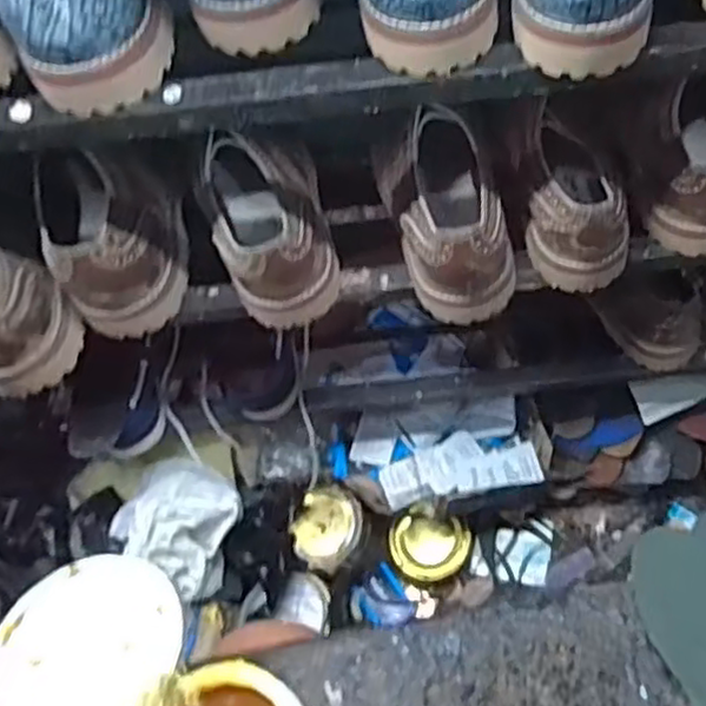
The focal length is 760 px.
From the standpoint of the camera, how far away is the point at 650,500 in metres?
0.98

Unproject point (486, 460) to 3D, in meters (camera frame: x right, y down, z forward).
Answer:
(0.171, 0.130, 0.954)

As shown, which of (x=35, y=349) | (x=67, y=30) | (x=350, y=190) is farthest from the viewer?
(x=350, y=190)

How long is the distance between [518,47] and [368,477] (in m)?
0.64

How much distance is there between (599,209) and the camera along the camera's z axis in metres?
0.54

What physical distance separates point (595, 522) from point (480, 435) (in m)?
0.20

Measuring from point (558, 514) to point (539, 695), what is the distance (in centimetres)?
54.1

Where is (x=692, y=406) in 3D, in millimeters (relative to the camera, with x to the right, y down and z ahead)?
(420, 67, 896)

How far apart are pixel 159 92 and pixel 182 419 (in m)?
0.52

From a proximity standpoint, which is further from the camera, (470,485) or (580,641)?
(470,485)

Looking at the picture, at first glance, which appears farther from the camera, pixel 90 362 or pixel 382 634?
pixel 90 362

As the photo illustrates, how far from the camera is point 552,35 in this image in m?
0.41

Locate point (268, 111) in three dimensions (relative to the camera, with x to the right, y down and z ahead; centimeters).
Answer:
(-5.1, -15.5, 48.9)

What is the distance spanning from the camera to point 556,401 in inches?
36.92

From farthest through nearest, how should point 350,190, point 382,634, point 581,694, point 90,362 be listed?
1. point 90,362
2. point 350,190
3. point 382,634
4. point 581,694

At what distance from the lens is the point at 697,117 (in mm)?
625

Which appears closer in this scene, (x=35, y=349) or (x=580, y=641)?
(x=580, y=641)

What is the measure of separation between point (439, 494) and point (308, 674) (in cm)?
40.9

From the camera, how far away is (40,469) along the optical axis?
1.00 metres

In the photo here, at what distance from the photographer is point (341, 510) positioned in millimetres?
1021

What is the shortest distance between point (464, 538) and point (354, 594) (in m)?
0.16

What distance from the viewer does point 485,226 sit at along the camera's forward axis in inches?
21.75

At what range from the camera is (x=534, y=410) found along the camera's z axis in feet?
3.10
